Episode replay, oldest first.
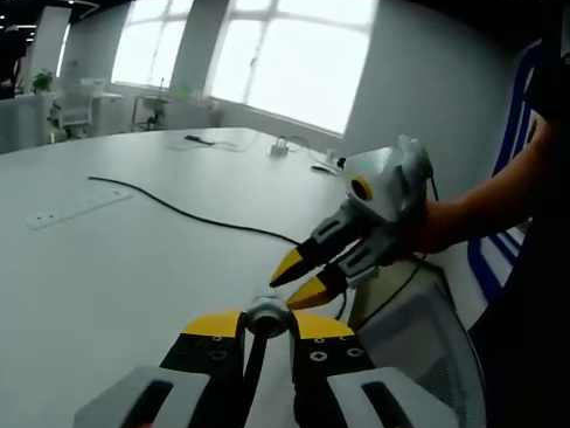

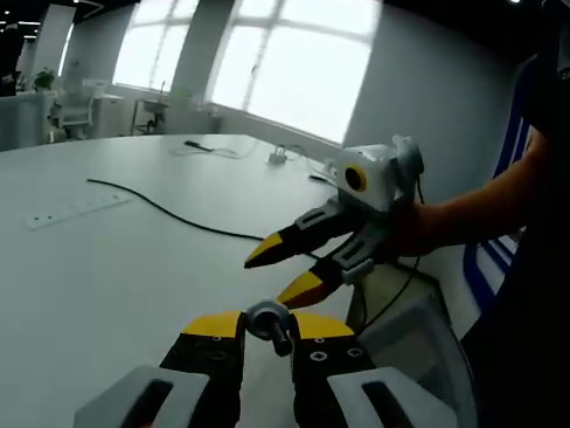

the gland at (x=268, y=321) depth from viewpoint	0.1 m
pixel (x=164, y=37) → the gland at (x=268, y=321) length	4.4 m
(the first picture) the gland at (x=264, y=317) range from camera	0.1 m
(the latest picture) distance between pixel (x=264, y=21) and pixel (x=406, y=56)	1.7 m
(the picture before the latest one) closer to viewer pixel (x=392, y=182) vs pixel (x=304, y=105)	pixel (x=392, y=182)
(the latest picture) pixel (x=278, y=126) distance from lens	2.6 m
